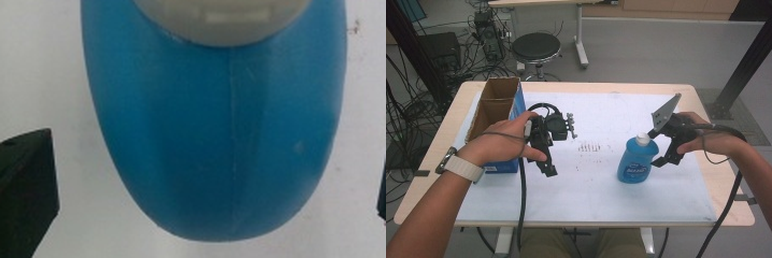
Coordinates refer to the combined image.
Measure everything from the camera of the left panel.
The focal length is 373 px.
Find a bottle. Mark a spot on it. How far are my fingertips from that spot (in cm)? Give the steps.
Where the fingertips would meet: at (211, 145), depth: about 11.2 cm
Bottle: at (223, 132), depth: about 6.3 cm
Ahead = object depth - fingertip depth = 6.3 - 11.2 = -4.9 cm
Right of the fingertips: about -0.2 cm
Down from the fingertips: about -0.5 cm
Straight-line distance = sqrt(ahead^2 + right^2 + down^2) = sqrt((-4.9)^2 + (-0.2)^2 + (-0.5)^2) = 4.9 cm
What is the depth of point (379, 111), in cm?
23.2
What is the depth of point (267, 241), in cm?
22.0
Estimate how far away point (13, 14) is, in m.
0.244
